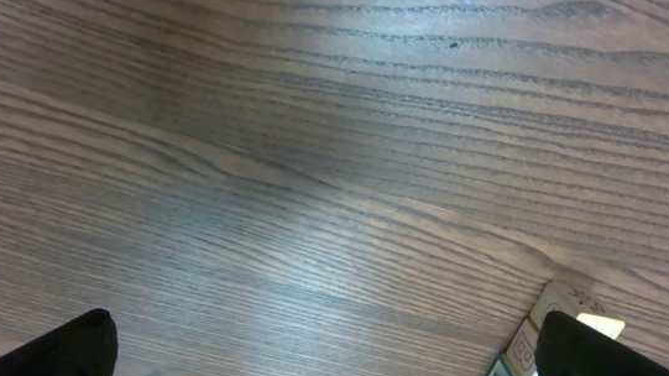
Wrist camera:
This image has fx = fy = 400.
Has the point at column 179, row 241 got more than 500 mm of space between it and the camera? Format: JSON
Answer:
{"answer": false}
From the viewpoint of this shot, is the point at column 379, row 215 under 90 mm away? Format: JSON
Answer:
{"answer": false}
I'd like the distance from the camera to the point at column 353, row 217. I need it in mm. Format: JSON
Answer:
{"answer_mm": 221}
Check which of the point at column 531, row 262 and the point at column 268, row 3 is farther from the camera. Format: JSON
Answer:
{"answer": "point at column 531, row 262"}
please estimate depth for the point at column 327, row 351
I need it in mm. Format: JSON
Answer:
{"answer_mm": 258}
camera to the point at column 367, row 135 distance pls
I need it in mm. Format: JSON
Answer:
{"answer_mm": 204}
